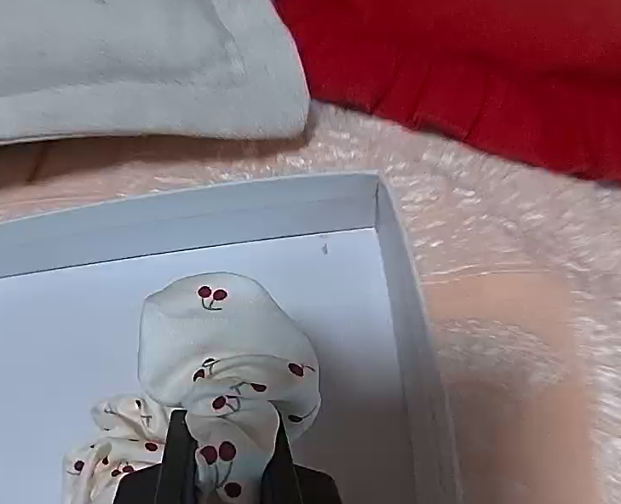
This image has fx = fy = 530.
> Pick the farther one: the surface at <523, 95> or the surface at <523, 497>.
the surface at <523, 95>
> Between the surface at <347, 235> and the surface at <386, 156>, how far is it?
50 mm
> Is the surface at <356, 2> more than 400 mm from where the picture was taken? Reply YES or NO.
NO
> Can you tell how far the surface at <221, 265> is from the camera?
216 mm
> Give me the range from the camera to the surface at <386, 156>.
244 mm
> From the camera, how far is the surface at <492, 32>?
240 mm
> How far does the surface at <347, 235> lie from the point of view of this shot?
219 mm
